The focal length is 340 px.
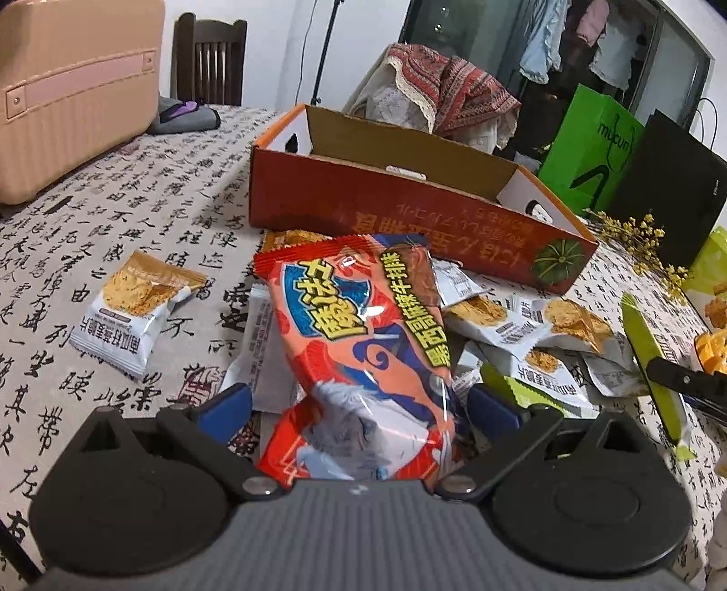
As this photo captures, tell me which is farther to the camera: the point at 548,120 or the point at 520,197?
the point at 548,120

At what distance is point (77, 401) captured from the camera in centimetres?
12.6

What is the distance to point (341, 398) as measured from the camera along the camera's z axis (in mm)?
116

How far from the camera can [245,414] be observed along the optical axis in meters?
0.122

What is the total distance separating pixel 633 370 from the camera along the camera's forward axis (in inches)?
8.56

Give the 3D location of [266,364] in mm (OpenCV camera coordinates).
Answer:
(-48, 31, 166)

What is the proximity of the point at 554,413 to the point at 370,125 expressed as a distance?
0.428 metres

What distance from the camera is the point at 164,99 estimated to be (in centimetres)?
43.9

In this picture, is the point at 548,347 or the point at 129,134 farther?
the point at 129,134

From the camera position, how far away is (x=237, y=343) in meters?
0.185

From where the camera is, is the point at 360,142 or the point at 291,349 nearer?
the point at 291,349

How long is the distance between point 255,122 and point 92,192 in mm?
351

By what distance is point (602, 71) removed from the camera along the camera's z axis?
73.21 inches

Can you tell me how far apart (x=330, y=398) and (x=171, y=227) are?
0.724 ft

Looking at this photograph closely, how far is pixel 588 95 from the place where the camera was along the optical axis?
0.470 metres

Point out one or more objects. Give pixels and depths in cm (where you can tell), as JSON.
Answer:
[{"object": "wooden chair", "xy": [207, 59], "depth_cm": 70.3}, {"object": "pink case", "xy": [68, 91]}, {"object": "open orange cardboard box", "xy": [409, 204], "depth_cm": 25.6}, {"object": "red chip bag", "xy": [358, 336], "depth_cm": 13.9}]

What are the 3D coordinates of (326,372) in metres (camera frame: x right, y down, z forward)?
(-0.013, 0.026, 0.125)

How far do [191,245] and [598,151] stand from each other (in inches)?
28.01
